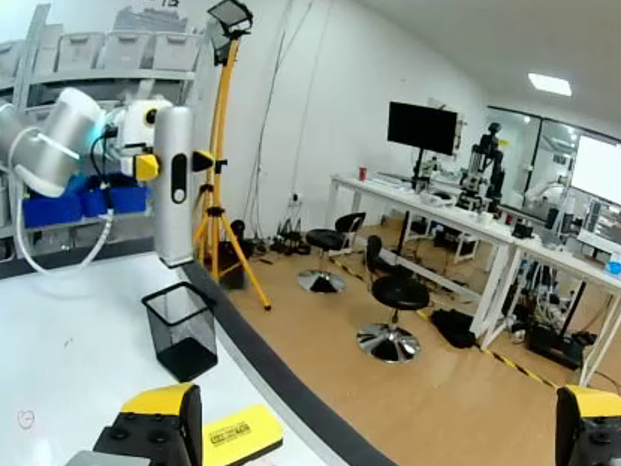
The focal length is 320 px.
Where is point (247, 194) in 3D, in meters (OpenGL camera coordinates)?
(-0.578, 0.352, -2.826)

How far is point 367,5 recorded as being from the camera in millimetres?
2867

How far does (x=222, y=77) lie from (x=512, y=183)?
5.266 metres

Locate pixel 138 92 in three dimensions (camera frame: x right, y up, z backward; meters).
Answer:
(-1.082, 0.839, -1.571)

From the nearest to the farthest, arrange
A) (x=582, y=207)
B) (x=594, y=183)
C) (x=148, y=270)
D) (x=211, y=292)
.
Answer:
(x=211, y=292), (x=148, y=270), (x=594, y=183), (x=582, y=207)

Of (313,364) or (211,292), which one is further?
(313,364)

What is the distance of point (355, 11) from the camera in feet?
9.225

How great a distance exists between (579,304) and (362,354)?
2.582 metres

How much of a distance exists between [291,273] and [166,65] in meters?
1.785

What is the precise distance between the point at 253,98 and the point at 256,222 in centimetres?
113.8

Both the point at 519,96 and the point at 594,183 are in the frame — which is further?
the point at 519,96

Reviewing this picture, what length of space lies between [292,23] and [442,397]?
3140 mm

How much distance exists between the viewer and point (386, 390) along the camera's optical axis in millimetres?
1356

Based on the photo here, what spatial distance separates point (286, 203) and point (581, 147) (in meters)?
2.567

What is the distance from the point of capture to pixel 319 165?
126.49 inches

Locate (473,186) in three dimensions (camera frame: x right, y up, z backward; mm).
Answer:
(1661, 508, -2930)

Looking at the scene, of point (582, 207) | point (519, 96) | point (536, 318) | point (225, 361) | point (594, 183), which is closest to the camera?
point (225, 361)

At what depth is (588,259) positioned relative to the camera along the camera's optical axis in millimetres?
1296

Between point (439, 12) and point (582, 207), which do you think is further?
point (439, 12)

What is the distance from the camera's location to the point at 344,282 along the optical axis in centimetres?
243.5

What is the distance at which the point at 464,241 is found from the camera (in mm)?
3296

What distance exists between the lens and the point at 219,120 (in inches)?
67.05

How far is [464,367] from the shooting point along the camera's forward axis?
150.8 cm
